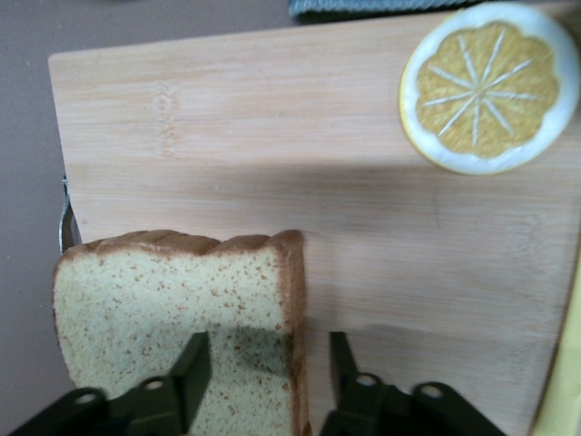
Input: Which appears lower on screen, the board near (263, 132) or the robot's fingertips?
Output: The robot's fingertips are lower in the frame.
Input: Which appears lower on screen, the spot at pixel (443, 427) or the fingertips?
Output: In the image, the spot at pixel (443, 427) appears lower than the fingertips.
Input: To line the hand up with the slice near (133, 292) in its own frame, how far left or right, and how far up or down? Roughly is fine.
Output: To line the gripper up with the slice near (133, 292) in its own frame, it should move 7 cm to the left and 2 cm up.
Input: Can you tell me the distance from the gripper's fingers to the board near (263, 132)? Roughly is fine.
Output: 10 cm, roughly.
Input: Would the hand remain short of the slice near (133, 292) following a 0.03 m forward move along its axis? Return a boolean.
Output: False
